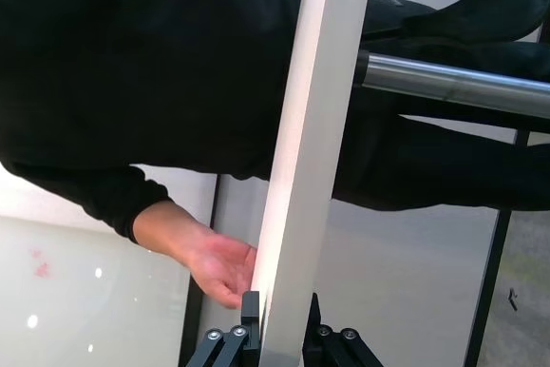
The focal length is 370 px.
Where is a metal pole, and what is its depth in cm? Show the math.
Pixel: (409, 77)
Endpoints: (458, 102), (464, 70)
Size in pixels = sqrt((464 - 458)^2 + (102 - 70)^2) = 33 px
Actual size: about 2.7 cm
Depth = focal length * actual size / size in pixels = 370 * 2.7 / 33 = 30.3 cm
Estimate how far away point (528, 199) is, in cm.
69.0
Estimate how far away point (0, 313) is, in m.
1.29
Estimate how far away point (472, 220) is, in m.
1.28
